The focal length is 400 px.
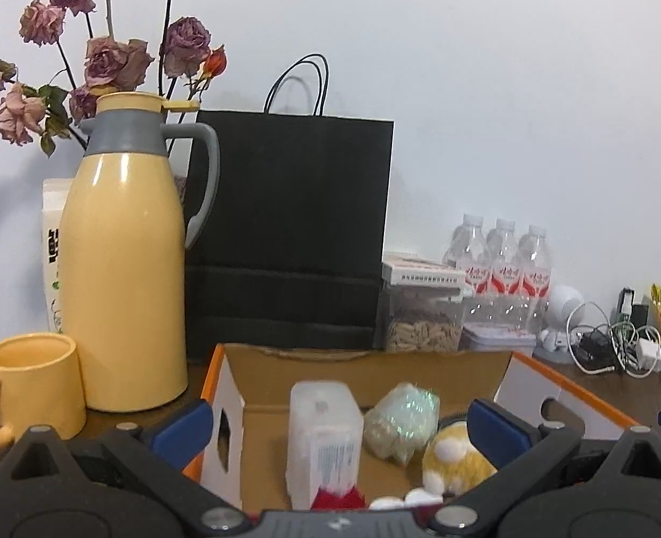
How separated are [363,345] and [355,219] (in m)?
0.160

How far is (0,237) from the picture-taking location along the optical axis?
21.33 inches

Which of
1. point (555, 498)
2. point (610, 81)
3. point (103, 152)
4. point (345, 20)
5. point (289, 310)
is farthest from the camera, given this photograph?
point (610, 81)

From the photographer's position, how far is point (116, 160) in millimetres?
331

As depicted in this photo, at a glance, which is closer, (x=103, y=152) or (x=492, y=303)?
(x=103, y=152)

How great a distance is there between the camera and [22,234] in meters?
0.548

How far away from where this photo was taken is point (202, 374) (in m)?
0.458

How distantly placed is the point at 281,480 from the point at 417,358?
7.63 inches

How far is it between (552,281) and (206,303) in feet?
1.960

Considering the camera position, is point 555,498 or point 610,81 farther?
point 610,81

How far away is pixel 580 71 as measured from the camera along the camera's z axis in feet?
2.001

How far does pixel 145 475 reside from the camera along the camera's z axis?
0.221 feet

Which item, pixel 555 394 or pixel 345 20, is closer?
pixel 555 394

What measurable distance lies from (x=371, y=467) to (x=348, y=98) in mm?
514

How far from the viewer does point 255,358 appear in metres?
0.374

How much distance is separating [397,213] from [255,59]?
0.333 m

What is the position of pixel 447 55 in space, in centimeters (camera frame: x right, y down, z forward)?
(19.2, -36.4, 58.6)

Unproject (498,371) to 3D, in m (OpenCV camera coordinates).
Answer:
(0.196, 0.117, 0.426)

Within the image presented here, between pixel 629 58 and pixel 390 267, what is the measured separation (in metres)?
0.783

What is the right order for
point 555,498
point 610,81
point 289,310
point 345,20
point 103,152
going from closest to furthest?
point 555,498 < point 103,152 < point 289,310 < point 345,20 < point 610,81

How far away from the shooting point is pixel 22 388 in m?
0.243

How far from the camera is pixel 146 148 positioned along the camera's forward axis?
0.347 metres

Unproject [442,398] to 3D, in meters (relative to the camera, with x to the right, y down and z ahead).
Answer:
(0.125, 0.142, 0.417)
